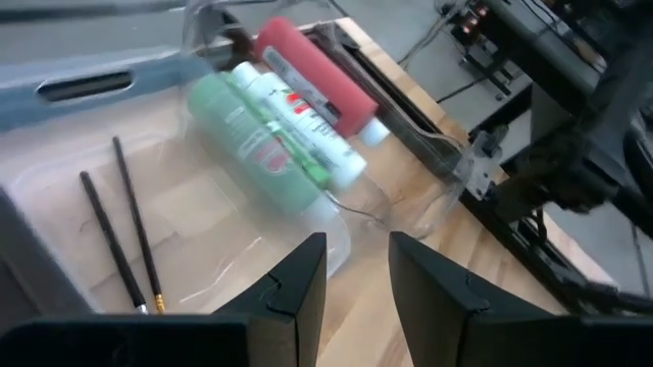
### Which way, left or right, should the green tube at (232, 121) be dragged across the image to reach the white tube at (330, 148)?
right

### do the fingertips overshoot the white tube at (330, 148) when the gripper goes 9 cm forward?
no

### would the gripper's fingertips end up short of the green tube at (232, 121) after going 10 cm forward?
yes

